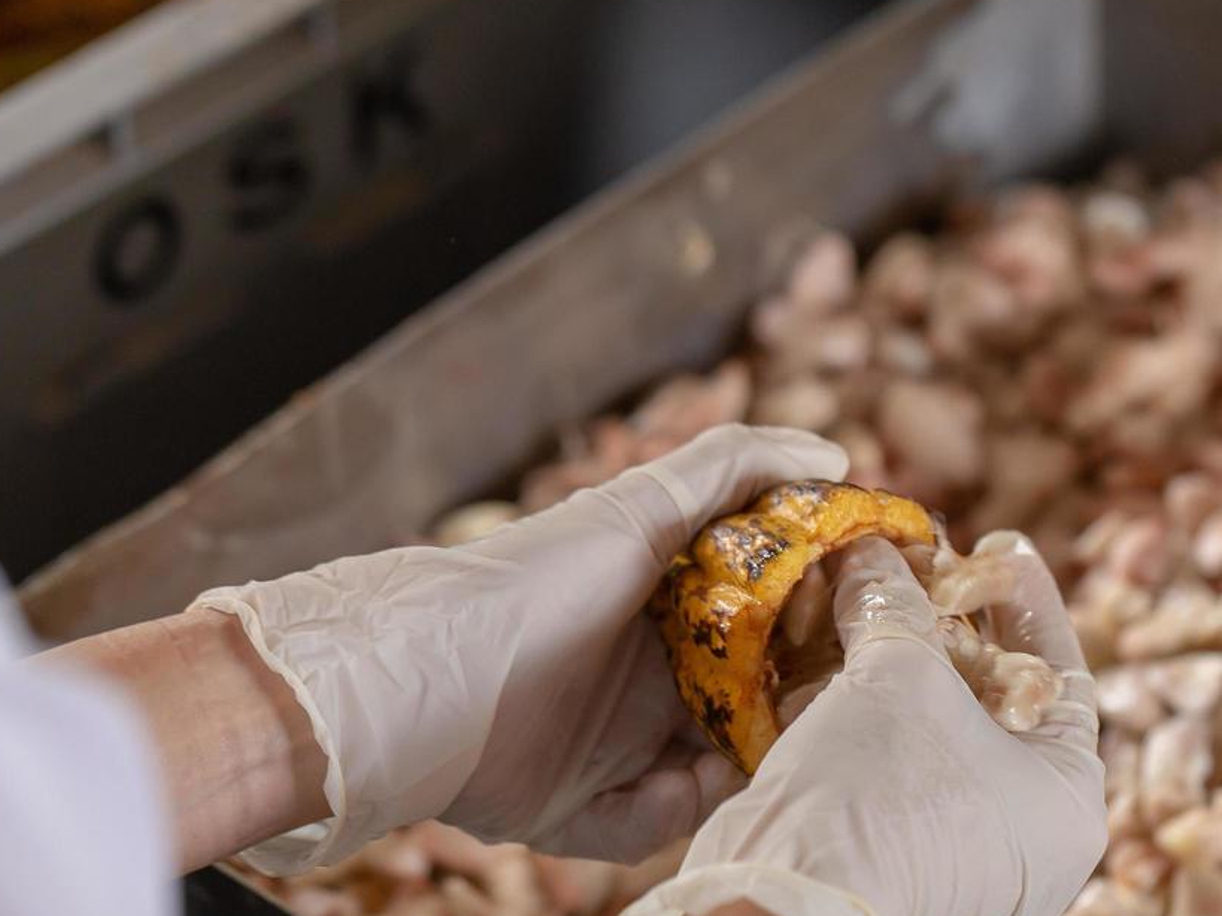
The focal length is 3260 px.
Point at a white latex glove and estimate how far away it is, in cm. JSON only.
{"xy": [518, 663], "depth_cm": 82.1}
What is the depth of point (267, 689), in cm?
78.5
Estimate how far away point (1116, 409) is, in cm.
117.4
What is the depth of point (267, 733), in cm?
78.1
